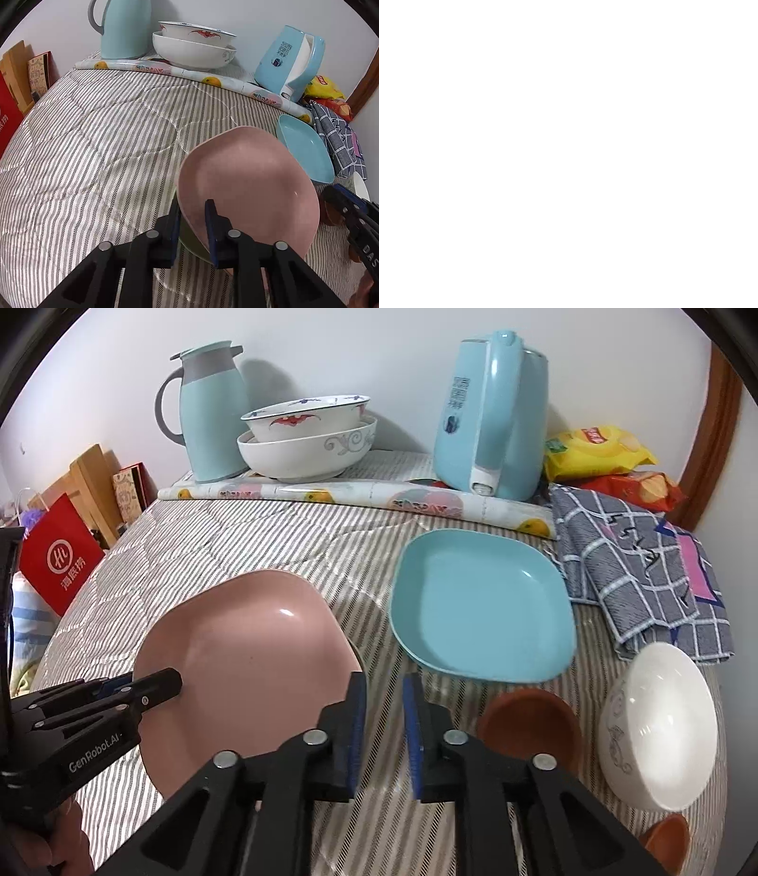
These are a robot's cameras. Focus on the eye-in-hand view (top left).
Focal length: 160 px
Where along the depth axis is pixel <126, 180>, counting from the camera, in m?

Around 0.159 m.

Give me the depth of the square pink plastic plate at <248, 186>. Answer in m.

Around 0.153 m.

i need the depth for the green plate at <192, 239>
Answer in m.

Around 0.122 m.

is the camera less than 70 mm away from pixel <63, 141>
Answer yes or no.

No.

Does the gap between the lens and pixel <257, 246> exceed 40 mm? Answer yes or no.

Yes.

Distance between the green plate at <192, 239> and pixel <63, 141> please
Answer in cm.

Around 21.1 cm.

